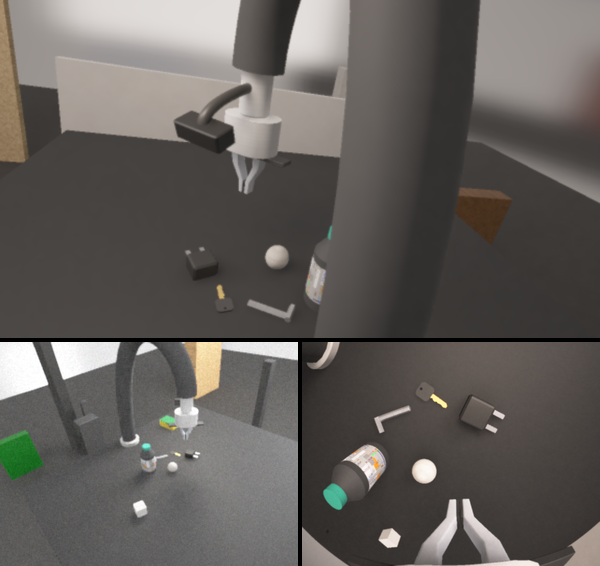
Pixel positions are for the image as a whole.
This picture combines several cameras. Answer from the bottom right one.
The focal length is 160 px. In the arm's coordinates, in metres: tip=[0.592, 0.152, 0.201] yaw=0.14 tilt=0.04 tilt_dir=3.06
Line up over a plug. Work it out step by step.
Plug: pixel (478, 413)
Where the gripper would land: (460, 446)
Error right in the image ≈ 0.026 m
Error up in the image ≈ 0.054 m
Image right, in the arm's axes = (cos(yaw), sin(yaw)) = (cos(0.14), sin(0.14)) = (0.990, 0.140)
Image up, in the arm's axes = (-sin(yaw), cos(yaw)) = (-0.140, 0.990)
Move = error right * image right + error up * image up = 0.026 * (0.990, 0.140) + 0.054 * (-0.140, 0.990) = (0.018, 0.057) m
Target = tip + move = (0.592, 0.152) + (0.018, 0.057) = (0.610, 0.209) m
Distance to move = sqrt(0.018^2 + 0.057^2) = 0.060 m
Lined up to begin with (within 0.02 m)? 0.060 >= 0.02, so no
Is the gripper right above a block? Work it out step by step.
Block: pixel (389, 537)
Where the gripper would land: (460, 446)
Error right in the image ≈ -0.164 m
Error up in the image ≈ -0.214 m
Image right, in the arm's axes = (cos(yaw), sin(yaw)) = (cos(0.14), sin(0.14)) = (0.990, 0.140)
Image up, in the arm's axes = (-sin(yaw), cos(yaw)) = (-0.140, 0.990)
Move = error right * image right + error up * image up = -0.164 * (0.990, 0.140) + (-0.214) * (-0.140, 0.990) = (-0.132, -0.235) m
Target = tip + move = (0.592, 0.152) + (-0.132, -0.235) = (0.460, -0.083) m
Distance to move = sqrt((-0.132)^2 + (-0.235)^2) = 0.270 m
Lined up (within 0.02 m)? 0.270 >= 0.02, so no
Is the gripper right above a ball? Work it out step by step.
Ball: pixel (423, 471)
Where the gripper would land: (460, 446)
Error right in the image ≈ -0.051 m
Error up in the image ≈ -0.024 m
Image right, in the arm's axes = (cos(yaw), sin(yaw)) = (cos(0.14), sin(0.14)) = (0.990, 0.140)
Image up, in the arm's axes = (-sin(yaw), cos(yaw)) = (-0.140, 0.990)
Move = error right * image right + error up * image up = -0.051 * (0.990, 0.140) + (-0.024) * (-0.140, 0.990) = (-0.047, -0.031) m
Target = tip + move = (0.592, 0.152) + (-0.047, -0.031) = (0.545, 0.121) m
Distance to move = sqrt((-0.047)^2 + (-0.031)^2) = 0.056 m
Lined up (within 0.02 m)? 0.056 >= 0.02, so no
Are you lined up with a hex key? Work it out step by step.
Hex key: pixel (390, 416)
Where the gripper would land: (460, 446)
Error right in the image ≈ -0.102 m
Error up in the image ≈ 0.052 m
Image right, in the arm's axes = (cos(yaw), sin(yaw)) = (cos(0.14), sin(0.14)) = (0.990, 0.140)
Image up, in the arm's axes = (-sin(yaw), cos(yaw)) = (-0.140, 0.990)
Move = error right * image right + error up * image up = -0.102 * (0.990, 0.140) + 0.052 * (-0.140, 0.990) = (-0.108, 0.037) m
Target = tip + move = (0.592, 0.152) + (-0.108, 0.037) = (0.484, 0.189) m
Distance to move = sqrt((-0.108)^2 + 0.037^2) = 0.114 m
Lined up (within 0.02 m)? 0.114 >= 0.02, so no
